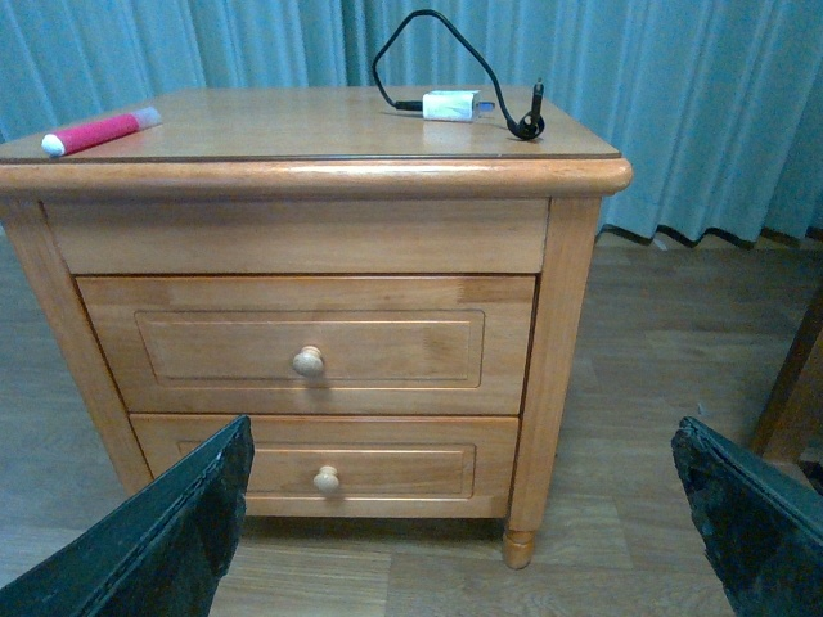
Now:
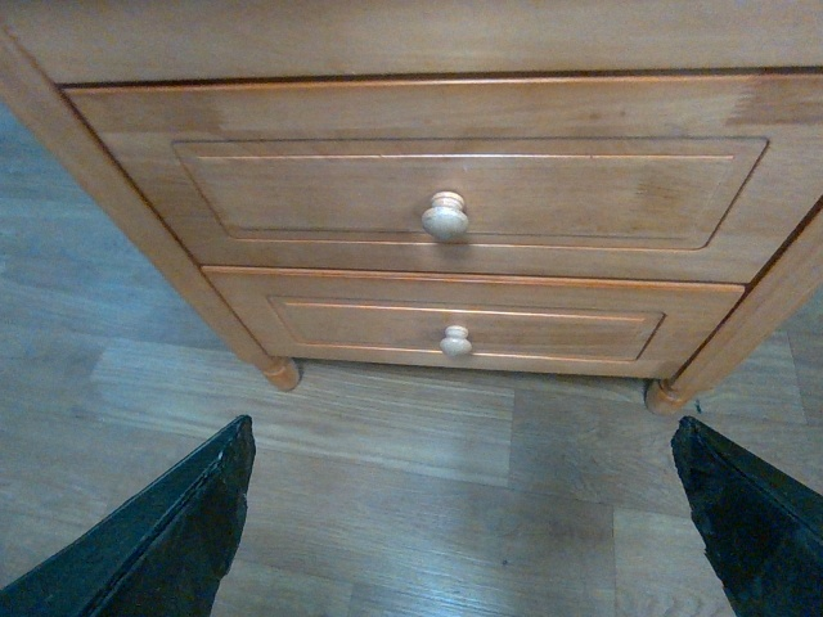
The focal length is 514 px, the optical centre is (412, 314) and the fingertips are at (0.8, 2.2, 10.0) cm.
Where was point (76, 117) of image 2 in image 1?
[76, 294]
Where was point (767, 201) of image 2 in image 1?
[499, 350]
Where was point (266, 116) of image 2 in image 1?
[199, 295]
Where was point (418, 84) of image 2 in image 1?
[288, 278]
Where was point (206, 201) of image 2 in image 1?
[148, 355]
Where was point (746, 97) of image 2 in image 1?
[461, 287]
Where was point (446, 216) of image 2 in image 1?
[308, 359]
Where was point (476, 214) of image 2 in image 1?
[330, 363]
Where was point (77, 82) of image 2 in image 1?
[85, 273]
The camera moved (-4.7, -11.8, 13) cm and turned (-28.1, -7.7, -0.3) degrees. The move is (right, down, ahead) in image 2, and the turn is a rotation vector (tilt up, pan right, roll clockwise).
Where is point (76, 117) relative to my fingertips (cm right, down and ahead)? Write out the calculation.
In image 1: (76, 294)
Lens distortion: small
Corrected for the turn = (76, 294) rotated by (28.1, 7.7, 0.3) degrees = (128, 25)
Shift in y = 25 - 117 = -92 px
Pixels from centre = 25 - 314 = -289 px
Depth = (focal length * move down - pixels from centre * move ahead) / shift = (514 * (-11.8) - (-289) * 13) / (-92) = (-6065.2 - (-3757)) / (-92) = -2308.2 / (-92) = 25.1 cm
Right of the camera ~ -16.6 cm
Down from the camera ~ -9.8 cm
Offset = (right, down, depth) - fingertips = (-16.6, -9.8, 25.1) - (0.8, 2.2, 10.0) = (-17.4, -12.0, 15.1) cm
Between the fingers? no
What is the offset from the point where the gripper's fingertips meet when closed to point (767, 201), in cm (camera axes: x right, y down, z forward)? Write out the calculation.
In image 1: (499, 350)
Lens distortion: small
Corrected for the turn = (499, 350) rotated by (28.1, 7.7, 0.3) degrees = (586, 81)
Shift in x = 586 - 767 = -181 px
Pixels from centre = 586 - 412 = 174 px
Depth = (focal length * move right - pixels from centre * move ahead) / shift = (514 * (-4.7) - 174 * 13) / (-181) = (-2415.8 - 2262) / (-181) = -4677.8 / (-181) = 25.8 cm
Right of the camera ~ 18.0 cm
Down from the camera ~ -5.8 cm
Offset = (right, down, depth) - fingertips = (18.0, -5.8, 25.8) - (0.8, 2.2, 10.0) = (17.2, -8.0, 15.8) cm
Between the fingers? no
